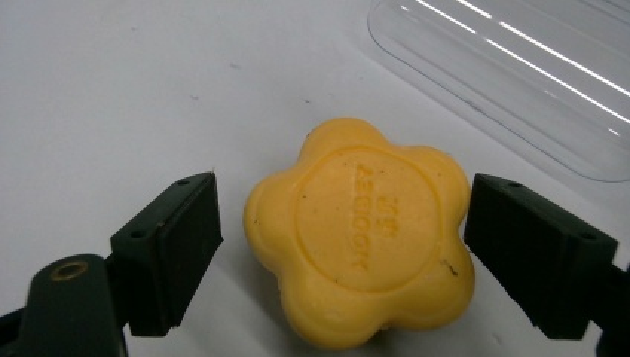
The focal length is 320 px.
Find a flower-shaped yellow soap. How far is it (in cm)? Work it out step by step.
Position in the image: (352, 216)
Edge pixels: (255, 253), (466, 204)
Size in pixels = √((466 - 255)² + (253 - 204)²) = 217 px
Actual size ≈ 5.8 cm
Depth = focal length · actual size / size in pixels = 320 · 5.8 / 217 = 8.6 cm
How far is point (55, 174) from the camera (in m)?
0.122
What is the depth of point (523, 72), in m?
0.140
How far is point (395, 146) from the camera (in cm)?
9.2
